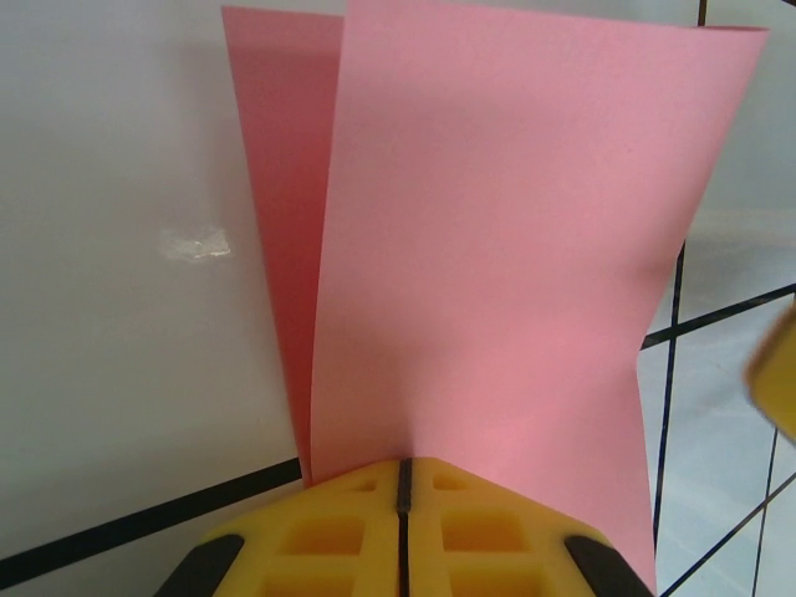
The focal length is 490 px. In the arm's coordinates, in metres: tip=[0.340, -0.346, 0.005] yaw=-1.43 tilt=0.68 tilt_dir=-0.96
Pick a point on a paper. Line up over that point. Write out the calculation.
Paper: at (282, 52)
Going straight down, the gripper lands at: (399, 478)
Offset right in the image: about -0.022 m
Offset up in the image: about 0.073 m
Image right, in the arm's axes = (cos(yaw), sin(yaw)) = (cos(-1.43), sin(-1.43)) = (0.140, -0.990)
Image up, in the arm's axes = (-sin(yaw), cos(yaw)) = (0.990, 0.140)
Move = offset right * image right + offset up * image up = -0.022 * (0.140, -0.990) + 0.073 * (0.990, 0.140) = (0.069, 0.032) m
Target = tip + move = (0.340, -0.346) + (0.069, 0.032) = (0.409, -0.314) m
Length of the move = sqrt(0.069^2 + 0.032^2) = 0.076 m
Lined up to begin with (within 0.02 m)? 0.076 >= 0.02, so no
